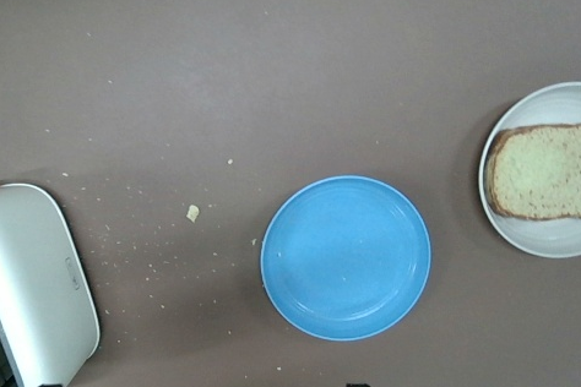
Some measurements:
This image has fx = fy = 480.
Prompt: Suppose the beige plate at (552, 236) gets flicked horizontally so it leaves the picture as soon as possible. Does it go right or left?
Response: Right.

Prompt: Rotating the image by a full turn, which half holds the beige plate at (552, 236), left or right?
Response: Right.

